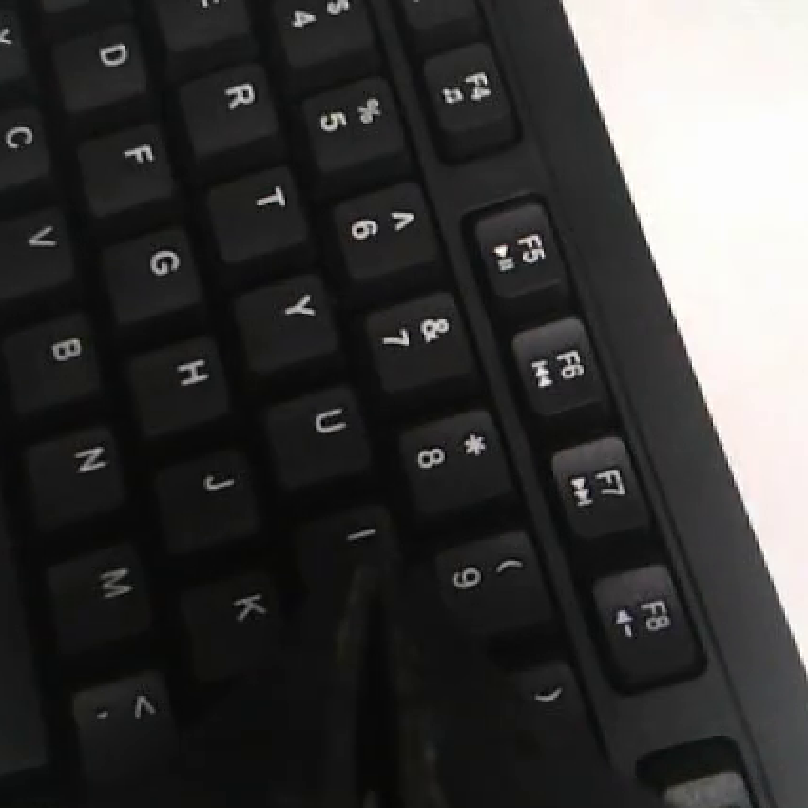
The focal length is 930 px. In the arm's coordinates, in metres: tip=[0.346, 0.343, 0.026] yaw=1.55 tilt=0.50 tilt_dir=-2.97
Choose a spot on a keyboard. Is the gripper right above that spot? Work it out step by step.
Keyboard: pixel (137, 267)
Where the gripper would land: (381, 664)
Offset right in the picture: about -0.041 m
Offset up in the picture: about 0.061 m
Picture right, in the arm's axes = (cos(yaw), sin(yaw)) = (cos(1.55), sin(1.55)) = (0.021, 1.000)
Picture up, in the arm's axes = (-sin(yaw), cos(yaw)) = (-1.000, 0.021)
Move = offset right * picture right + offset up * picture up = -0.041 * (0.021, 1.000) + 0.061 * (-1.000, 0.021) = (-0.062, -0.040) m
Goal = tip + move = (0.346, 0.343) + (-0.062, -0.040) = (0.284, 0.303) m
Length of the move = sqrt((-0.062)^2 + (-0.040)^2) = 0.074 m
Lined up (within 0.02 m)? 0.074 >= 0.02, so no
